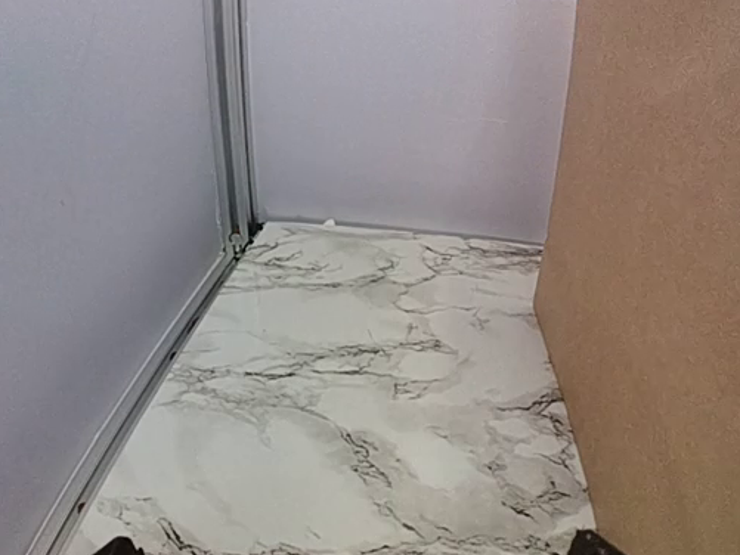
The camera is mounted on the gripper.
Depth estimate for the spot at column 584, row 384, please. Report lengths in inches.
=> about 9.9 in
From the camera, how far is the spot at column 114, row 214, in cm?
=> about 30.6 cm
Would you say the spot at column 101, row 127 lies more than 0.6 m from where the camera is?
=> no
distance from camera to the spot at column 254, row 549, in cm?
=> about 19.2 cm
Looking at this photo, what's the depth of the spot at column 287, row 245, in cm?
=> about 42.9 cm
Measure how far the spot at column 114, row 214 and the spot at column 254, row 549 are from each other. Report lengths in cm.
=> about 23.4 cm
